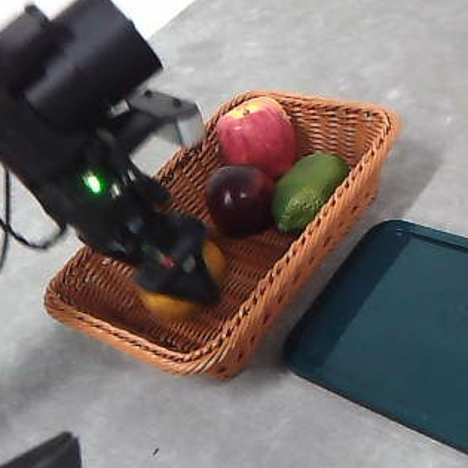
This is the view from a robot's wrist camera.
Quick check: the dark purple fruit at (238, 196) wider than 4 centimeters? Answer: yes
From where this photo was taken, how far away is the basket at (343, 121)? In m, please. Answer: approx. 0.589 meters
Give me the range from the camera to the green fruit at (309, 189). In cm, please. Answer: approx. 53.4 centimeters
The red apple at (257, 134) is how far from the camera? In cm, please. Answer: approx. 58.1 centimeters
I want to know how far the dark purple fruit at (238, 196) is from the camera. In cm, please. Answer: approx. 54.6 centimeters
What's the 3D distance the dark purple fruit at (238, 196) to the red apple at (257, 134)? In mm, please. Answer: approx. 70 millimeters
